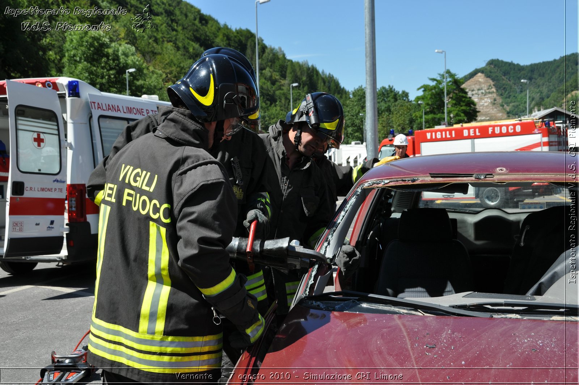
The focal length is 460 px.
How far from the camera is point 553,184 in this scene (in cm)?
211

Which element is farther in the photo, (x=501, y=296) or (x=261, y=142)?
(x=261, y=142)

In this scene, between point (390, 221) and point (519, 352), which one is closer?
point (519, 352)

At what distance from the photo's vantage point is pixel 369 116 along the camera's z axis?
7.91 meters

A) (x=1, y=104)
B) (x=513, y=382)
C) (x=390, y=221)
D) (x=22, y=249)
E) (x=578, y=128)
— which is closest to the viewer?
(x=513, y=382)

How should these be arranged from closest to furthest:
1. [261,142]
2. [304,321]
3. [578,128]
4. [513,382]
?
[513,382]
[304,321]
[578,128]
[261,142]

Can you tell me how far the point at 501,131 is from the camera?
1491 centimetres

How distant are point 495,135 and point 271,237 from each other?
1395cm

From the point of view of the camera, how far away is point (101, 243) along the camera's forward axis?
5.64 feet

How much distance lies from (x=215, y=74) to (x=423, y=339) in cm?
126

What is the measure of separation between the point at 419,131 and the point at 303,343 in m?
16.4

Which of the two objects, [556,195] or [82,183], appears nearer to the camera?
[556,195]

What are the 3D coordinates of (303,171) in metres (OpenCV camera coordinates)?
(0.09, -0.14, 3.21)

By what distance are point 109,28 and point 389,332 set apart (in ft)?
23.7

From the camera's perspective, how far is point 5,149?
7.16 meters

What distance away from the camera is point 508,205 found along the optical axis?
359cm

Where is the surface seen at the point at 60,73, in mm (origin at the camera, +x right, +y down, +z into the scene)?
(-16262, -8420, 32875)

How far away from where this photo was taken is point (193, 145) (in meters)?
1.70

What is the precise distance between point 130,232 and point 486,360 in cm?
122

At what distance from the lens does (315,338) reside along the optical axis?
62.2 inches

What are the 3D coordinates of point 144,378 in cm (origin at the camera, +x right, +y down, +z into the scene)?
(-49, 62, 155)

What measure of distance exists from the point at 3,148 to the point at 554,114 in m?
13.4

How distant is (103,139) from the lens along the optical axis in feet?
20.2
